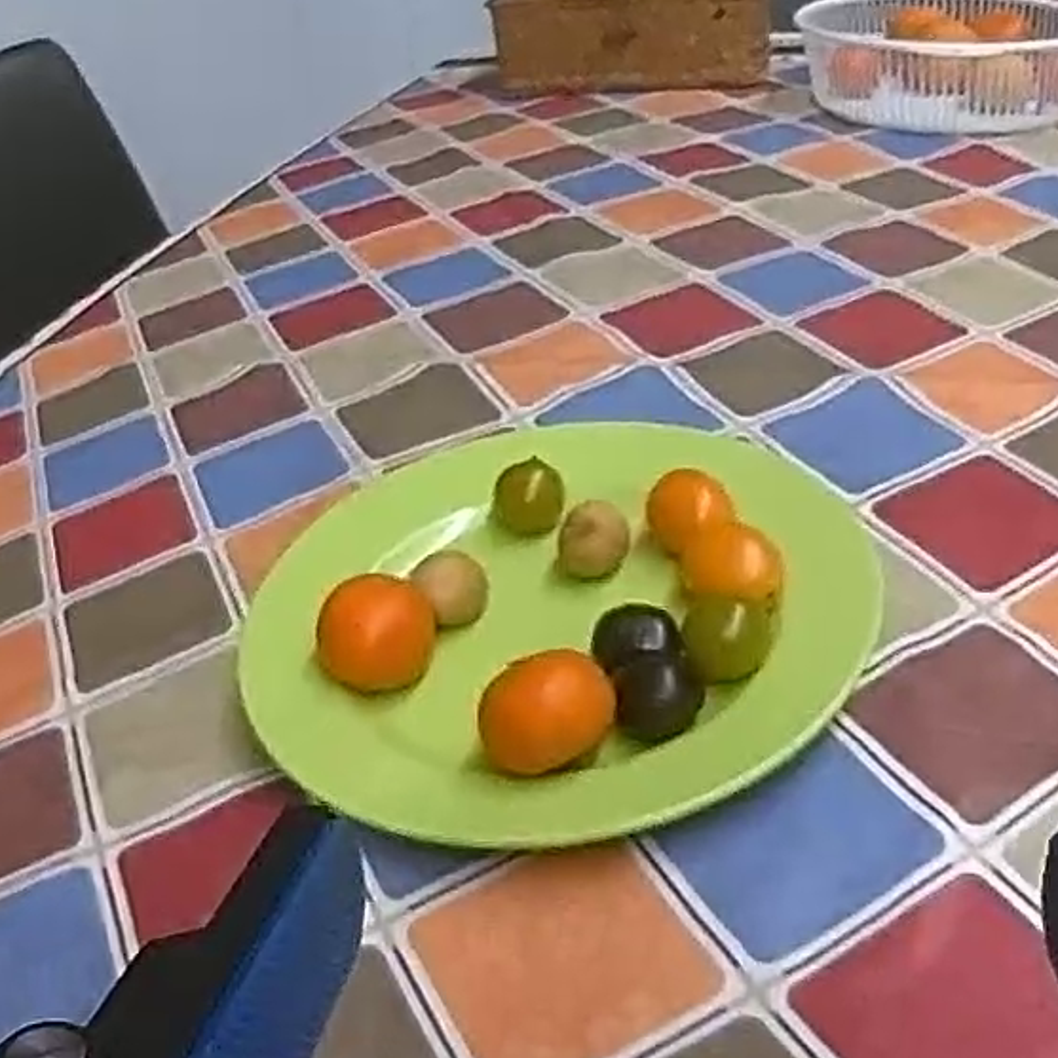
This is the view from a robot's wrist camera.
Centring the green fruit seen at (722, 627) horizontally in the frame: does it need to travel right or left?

left

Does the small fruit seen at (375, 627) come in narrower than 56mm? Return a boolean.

true

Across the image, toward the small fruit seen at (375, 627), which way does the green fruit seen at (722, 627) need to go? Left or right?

left

